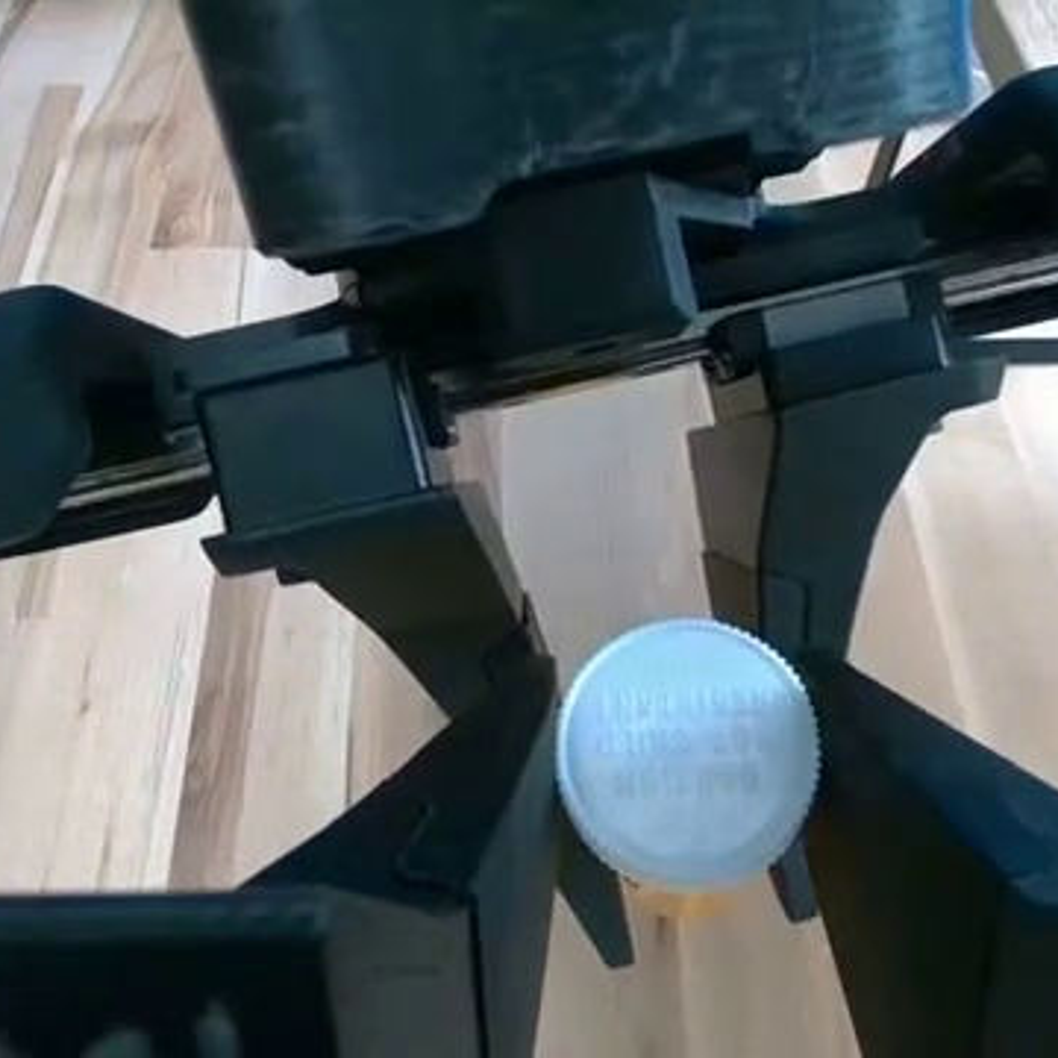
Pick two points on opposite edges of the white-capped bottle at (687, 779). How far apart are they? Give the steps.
Physical span ≈ 2.6 cm
Endpoints: (685, 892), (692, 619)
Span in pixels = sqrt((692 - 685)^2 + (892 - 619)^2) = 273 px
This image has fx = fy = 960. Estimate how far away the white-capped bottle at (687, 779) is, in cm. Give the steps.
Depth = focal length * physical span / span in pixels = 960 * 2.6 / 273 = 9.1 cm
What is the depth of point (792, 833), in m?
0.090
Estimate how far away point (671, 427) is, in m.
0.329
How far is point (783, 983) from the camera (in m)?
0.243
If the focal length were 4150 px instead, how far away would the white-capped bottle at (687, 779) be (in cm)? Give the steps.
Depth = focal length * physical span / span in pixels = 4150 * 2.6 / 273 = 39.5 cm
